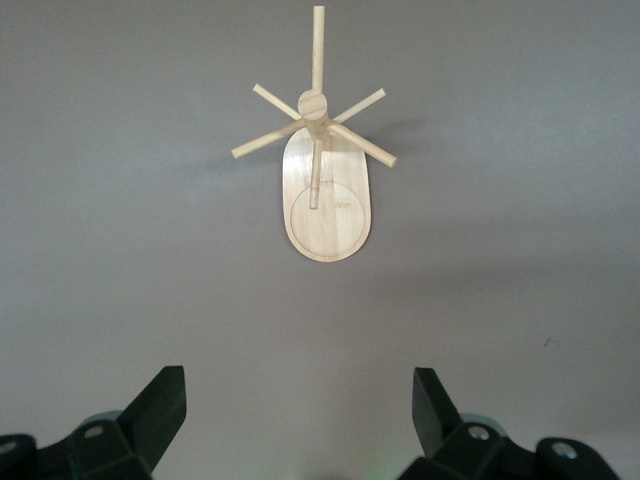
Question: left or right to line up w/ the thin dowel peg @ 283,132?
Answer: left

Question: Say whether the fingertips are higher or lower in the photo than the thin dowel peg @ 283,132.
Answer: lower

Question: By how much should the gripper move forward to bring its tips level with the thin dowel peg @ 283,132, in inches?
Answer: 8.7 inches

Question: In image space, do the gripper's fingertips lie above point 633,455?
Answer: yes

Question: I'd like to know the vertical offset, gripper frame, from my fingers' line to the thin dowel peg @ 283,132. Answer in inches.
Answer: up: 5.9 inches

